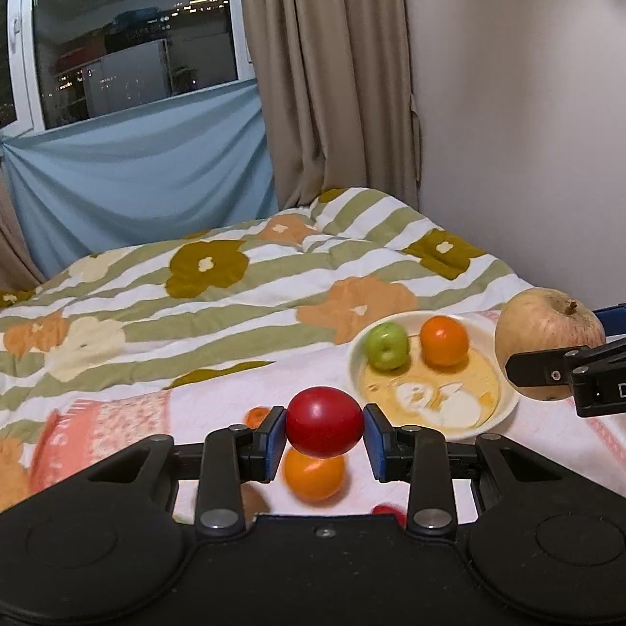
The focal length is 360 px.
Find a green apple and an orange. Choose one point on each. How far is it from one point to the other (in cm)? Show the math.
Green apple: at (386, 346), depth ≈ 40.0 cm
Orange: at (444, 341), depth ≈ 39.4 cm
Offset in the image plane ≈ 6.7 cm
Depth offset = 40.0 − 39.4 = 0.6 cm
Distance = √(offset in the image plane² + depth offset²) = √(6.7² + 0.6²) = 6.7 cm
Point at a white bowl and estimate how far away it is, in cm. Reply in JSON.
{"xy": [506, 408], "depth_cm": 32.3}
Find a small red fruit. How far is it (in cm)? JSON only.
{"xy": [325, 421], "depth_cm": 13.4}
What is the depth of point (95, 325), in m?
0.848
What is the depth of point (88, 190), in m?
1.185
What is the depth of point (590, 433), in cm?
31.5
